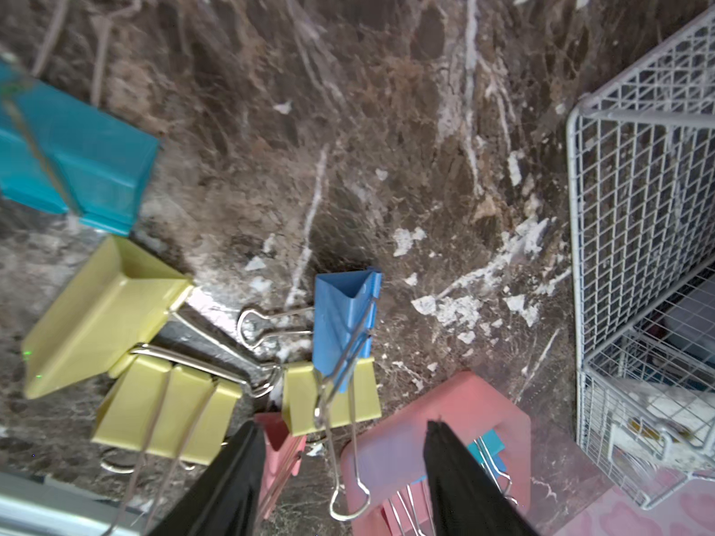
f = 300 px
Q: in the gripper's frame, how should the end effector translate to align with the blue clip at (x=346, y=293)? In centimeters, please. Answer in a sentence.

The offset is 0.1 cm to the right and 2.1 cm up.

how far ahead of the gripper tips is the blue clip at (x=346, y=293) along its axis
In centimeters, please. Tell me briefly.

4.8 cm from the fingertips.

